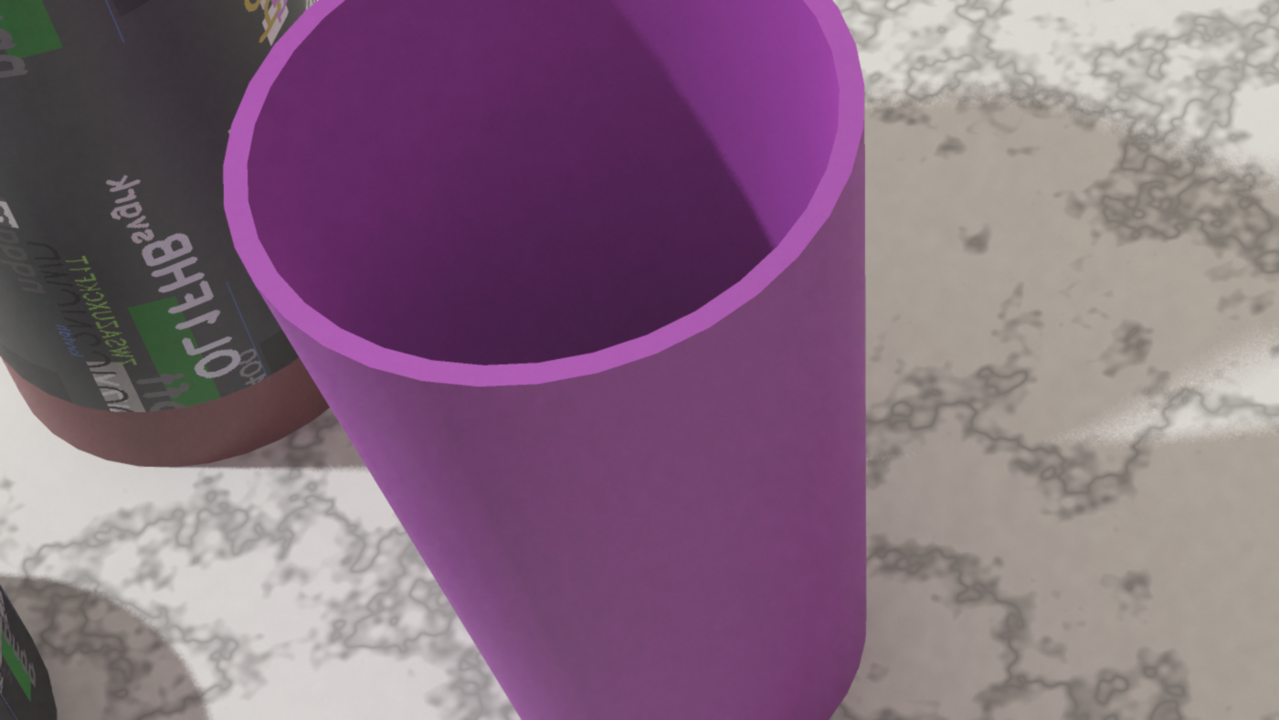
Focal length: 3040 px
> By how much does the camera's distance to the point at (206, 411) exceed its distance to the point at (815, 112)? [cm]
9.5 cm
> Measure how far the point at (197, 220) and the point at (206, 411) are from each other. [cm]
4.2 cm
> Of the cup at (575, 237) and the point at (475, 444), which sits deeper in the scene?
the cup at (575, 237)
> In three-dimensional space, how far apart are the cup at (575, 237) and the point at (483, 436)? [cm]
7.9 cm
